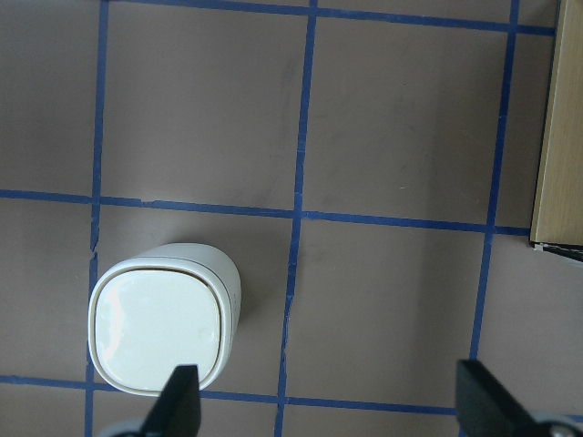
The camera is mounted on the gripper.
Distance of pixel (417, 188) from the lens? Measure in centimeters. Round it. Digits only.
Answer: 51
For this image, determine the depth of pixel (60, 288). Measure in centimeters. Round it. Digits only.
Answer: 52
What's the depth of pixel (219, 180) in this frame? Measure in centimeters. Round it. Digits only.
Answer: 51
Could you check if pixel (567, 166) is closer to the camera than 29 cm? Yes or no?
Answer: no
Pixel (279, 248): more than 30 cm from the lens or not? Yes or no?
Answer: yes
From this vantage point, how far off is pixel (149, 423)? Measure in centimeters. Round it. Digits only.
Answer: 11
